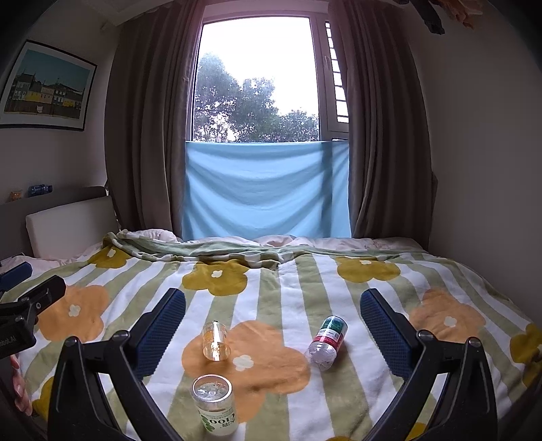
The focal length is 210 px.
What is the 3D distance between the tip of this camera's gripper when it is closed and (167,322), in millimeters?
68

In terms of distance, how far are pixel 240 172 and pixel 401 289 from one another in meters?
1.053

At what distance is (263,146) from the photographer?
120.3 cm

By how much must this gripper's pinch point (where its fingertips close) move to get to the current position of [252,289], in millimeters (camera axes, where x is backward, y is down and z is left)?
(-519, 154, 59)

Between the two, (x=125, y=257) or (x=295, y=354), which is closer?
(x=295, y=354)

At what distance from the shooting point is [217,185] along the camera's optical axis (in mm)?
1225

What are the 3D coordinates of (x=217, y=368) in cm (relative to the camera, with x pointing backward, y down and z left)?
(-34.3, 28.1, 10.7)

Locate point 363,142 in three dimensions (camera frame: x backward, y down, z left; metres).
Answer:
(-1.034, -0.501, -0.536)

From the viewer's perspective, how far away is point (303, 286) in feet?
2.104

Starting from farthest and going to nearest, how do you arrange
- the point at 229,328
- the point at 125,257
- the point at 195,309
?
the point at 125,257 → the point at 195,309 → the point at 229,328

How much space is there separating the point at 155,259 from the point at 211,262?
0.822ft

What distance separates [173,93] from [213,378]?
1.288 metres

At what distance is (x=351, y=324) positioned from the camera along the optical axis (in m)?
0.464

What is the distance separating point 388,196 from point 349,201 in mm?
253

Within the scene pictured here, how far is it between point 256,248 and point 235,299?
0.303 metres

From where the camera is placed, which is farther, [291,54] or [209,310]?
[291,54]

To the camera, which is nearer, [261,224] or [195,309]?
[195,309]

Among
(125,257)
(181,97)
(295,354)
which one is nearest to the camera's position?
(295,354)

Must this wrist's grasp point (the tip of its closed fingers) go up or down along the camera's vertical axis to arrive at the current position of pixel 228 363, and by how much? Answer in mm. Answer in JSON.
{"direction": "down", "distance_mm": 241}

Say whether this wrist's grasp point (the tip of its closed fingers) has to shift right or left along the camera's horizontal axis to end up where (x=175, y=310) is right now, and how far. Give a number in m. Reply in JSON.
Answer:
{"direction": "left", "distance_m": 0.054}

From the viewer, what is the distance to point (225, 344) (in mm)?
363

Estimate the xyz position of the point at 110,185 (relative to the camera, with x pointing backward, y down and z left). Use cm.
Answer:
(-101.1, -28.1, 101.7)

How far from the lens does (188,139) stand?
1.147 metres

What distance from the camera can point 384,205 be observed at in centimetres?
112.3

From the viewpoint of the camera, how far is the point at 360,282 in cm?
62.2

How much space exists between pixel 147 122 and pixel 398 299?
140.9 cm

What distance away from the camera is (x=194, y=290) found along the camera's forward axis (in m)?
0.625
